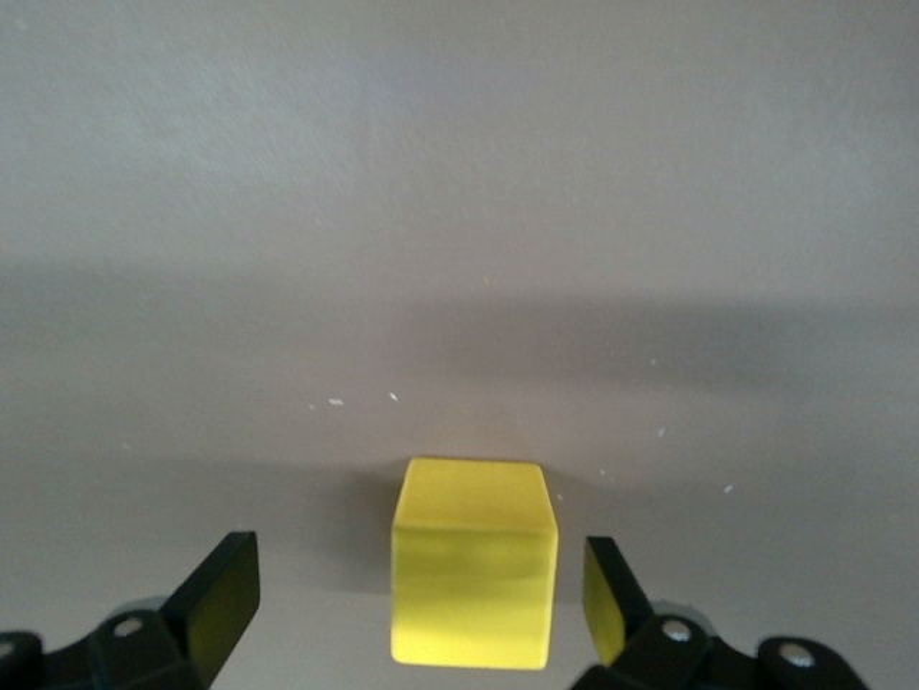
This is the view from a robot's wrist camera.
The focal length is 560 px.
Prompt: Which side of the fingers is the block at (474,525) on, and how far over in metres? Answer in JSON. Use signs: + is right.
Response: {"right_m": 0.014}

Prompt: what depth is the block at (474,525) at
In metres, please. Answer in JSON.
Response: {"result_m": 0.168}

